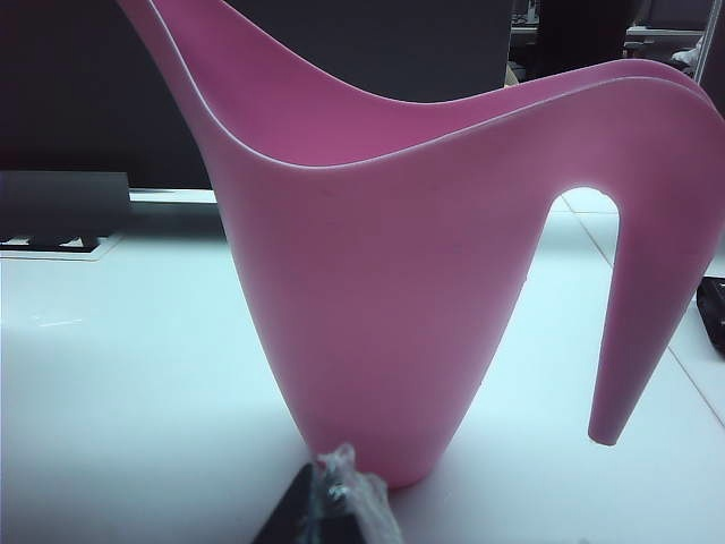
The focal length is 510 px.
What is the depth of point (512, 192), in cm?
16.4
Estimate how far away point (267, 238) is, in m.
0.176
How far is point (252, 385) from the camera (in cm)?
35.1
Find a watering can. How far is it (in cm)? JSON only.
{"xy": [419, 285], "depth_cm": 18.0}
